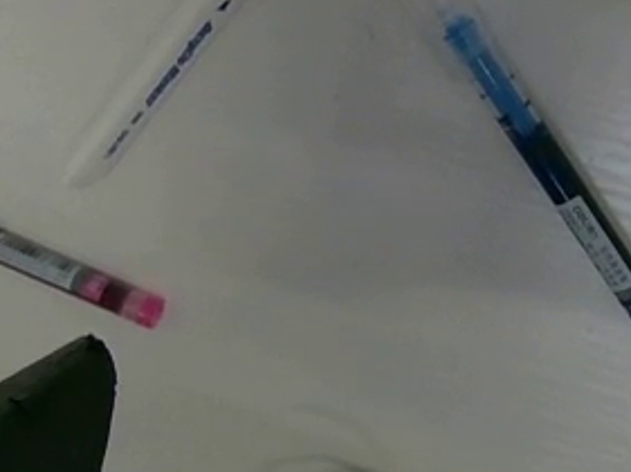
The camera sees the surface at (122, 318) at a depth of 303 mm.
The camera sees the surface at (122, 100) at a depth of 263 mm.
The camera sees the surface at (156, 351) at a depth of 305 mm.
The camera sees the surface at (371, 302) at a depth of 268 mm.
